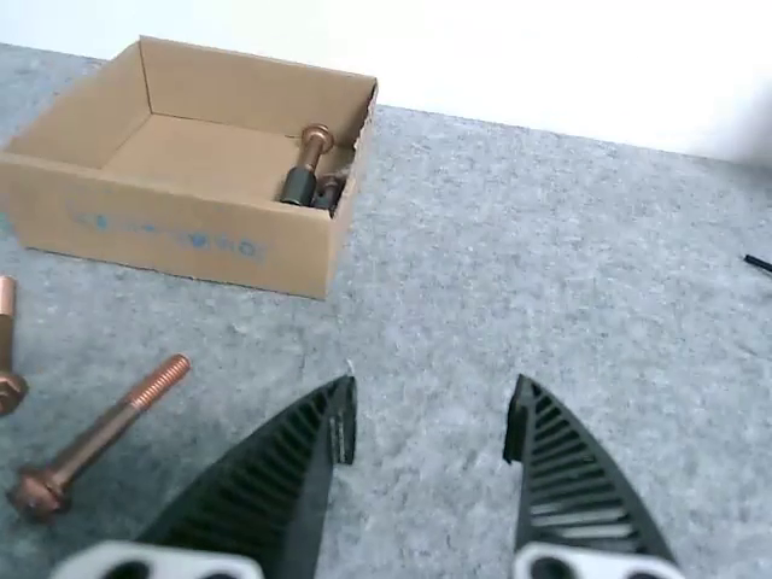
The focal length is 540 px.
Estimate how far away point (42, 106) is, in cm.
36.4
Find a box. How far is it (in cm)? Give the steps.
Position in the image: (158, 228)
Edge pixels: (22, 131), (354, 190)
Size in pixels = √((354 - 22)² + (190 - 131)²) = 337 px
Physical size ≈ 15.6 cm
Distance = focal length × physical size / size in pixels = 540 × 15.6 / 337 = 25.0 cm
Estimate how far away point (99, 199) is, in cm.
23.4
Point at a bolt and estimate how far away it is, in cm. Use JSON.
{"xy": [97, 436], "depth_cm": 19.8}
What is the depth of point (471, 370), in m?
0.249
